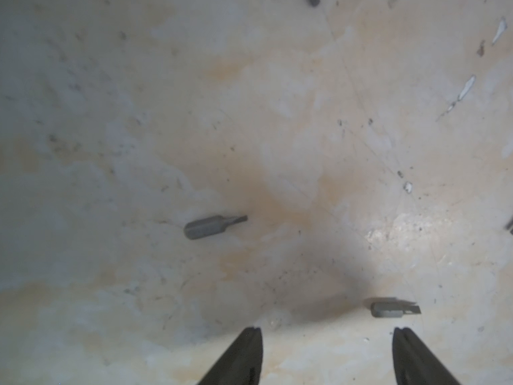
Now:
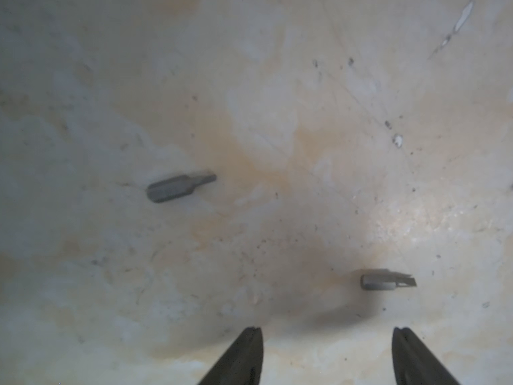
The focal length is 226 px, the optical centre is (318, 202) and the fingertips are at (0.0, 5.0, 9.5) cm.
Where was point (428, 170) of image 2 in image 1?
[433, 213]
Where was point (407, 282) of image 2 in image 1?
[412, 310]
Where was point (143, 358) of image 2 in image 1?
[165, 380]
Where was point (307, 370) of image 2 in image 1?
out of view
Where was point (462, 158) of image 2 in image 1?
[463, 202]
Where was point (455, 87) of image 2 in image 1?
[458, 144]
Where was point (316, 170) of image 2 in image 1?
[336, 211]
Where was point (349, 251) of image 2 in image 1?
[362, 281]
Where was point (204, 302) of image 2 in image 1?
[227, 328]
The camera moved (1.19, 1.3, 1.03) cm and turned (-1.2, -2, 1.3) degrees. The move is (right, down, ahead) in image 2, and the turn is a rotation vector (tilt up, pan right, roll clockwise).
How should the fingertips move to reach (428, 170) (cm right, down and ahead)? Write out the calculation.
Match in image 1: (433, 213)
Lens distortion: small, but non-square pixels can throw off triangulation
Depth: about 9.0 cm
Right of the camera = (x - centre x) * depth / focal length = (428 - 318) * 9.0 / 226 = 4.4 cm
Down from the camera = (y - centre y) * depth / focal length = (170 - 202) * 9.0 / 226 = -1.3 cm
Offset = (right, down, depth) - fingertips = (4.4, -1.3, 9.0) - (0.0, 5.0, 9.5) = (4.4, -6.3, -0.5) cm
Would closing now pinch that exact spot? no
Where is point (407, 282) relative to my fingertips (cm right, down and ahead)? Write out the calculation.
Match in image 1: (412, 310)
Lens distortion: small, but non-square pixels can throw off triangulation
Depth: about 10.2 cm
Right of the camera: about 4.0 cm
Down from the camera: about 3.4 cm
Offset = (right, down, depth) - fingertips = (4.0, 3.4, 10.2) - (0.0, 5.0, 9.5) = (4.0, -1.6, 0.7) cm
Would closing now pinch that exact spot? maybe
